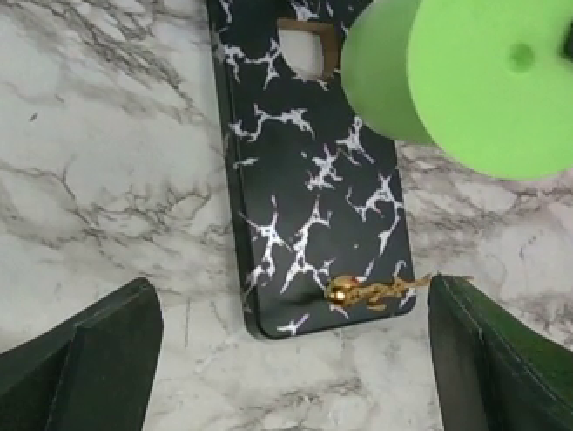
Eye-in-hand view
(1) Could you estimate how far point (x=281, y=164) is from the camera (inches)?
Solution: 18.6 inches.
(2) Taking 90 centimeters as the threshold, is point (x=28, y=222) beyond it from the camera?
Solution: No.
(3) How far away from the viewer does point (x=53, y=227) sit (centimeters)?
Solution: 40.9 centimeters.
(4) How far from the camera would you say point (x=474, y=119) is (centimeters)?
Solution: 20.9 centimeters.
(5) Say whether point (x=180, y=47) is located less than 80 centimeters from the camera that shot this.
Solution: Yes.
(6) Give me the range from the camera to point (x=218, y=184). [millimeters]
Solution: 467 millimeters.
